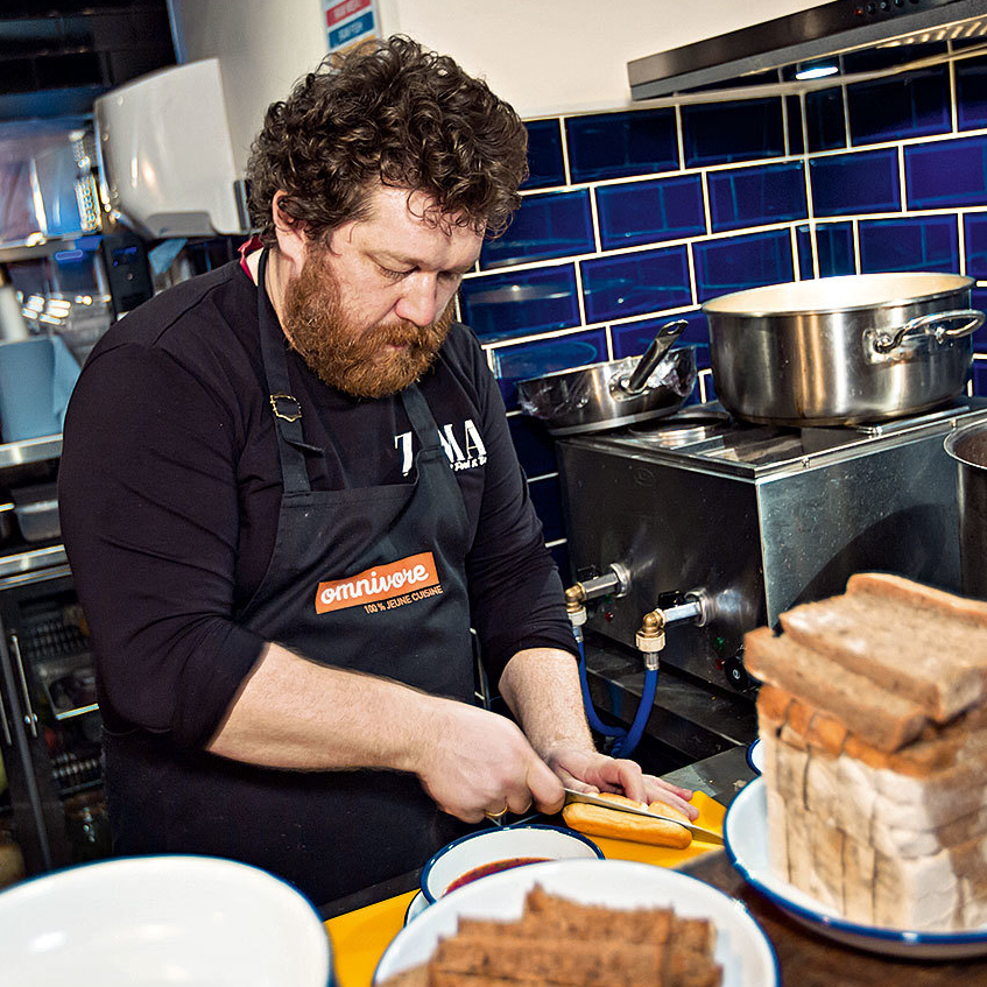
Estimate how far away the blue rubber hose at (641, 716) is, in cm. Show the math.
Endpoints: (658, 670), (620, 757)
True size ≈ 14.7 cm
Size in the image = √((658 - 620)² + (757 - 670)²) = 95 px
Focal length ≈ 1180 px
Depth = focal length × true size / size in the image = 1180 × 14.7 / 95 = 182.6 cm
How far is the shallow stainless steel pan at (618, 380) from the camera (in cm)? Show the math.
Endpoints: (525, 414), (690, 347)
True size ≈ 32.9 cm
Size in the image = √((690 - 525)² + (414 - 347)²) = 178 px
Depth = focal length × true size / size in the image = 1180 × 32.9 / 178 = 218.1 cm
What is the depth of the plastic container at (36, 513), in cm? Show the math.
Endpoints: (33, 484), (42, 541)
True size ≈ 14.0 cm
Size in the image = √((42 - 33)² + (541 - 484)²) = 58 px
Depth = focal length × true size / size in the image = 1180 × 14.0 / 58 = 284.8 cm
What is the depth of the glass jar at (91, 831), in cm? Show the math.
Endpoints: (81, 793), (94, 859)
True size ≈ 17.5 cm
Size in the image = √((94 - 81)² + (859 - 793)²) = 67 px
Depth = focal length × true size / size in the image = 1180 × 17.5 / 67 = 308.2 cm
